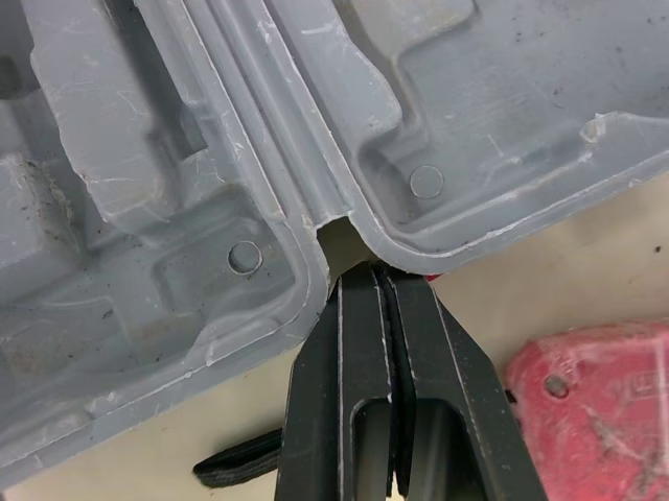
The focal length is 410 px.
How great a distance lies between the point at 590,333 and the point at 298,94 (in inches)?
3.58

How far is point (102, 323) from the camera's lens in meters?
0.103

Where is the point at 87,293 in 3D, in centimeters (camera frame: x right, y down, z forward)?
(-6.3, 1.1, 10.4)

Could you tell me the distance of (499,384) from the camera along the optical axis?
6.0 cm

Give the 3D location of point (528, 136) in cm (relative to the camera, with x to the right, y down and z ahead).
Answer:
(4.7, -2.8, 9.9)

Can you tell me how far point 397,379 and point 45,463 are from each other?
0.259 feet

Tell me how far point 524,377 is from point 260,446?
0.217ft

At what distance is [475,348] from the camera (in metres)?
0.066

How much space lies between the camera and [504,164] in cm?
9.8

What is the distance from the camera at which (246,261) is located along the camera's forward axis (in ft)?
0.323

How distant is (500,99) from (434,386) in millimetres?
76

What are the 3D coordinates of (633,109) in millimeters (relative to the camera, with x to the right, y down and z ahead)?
(71, -34, 96)

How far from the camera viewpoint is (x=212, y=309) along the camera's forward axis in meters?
0.100

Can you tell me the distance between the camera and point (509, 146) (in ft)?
0.324

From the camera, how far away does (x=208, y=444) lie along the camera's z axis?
0.101 meters

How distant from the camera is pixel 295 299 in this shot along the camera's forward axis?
0.087 m

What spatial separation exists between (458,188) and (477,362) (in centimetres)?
4.8

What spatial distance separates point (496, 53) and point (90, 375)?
0.129 metres
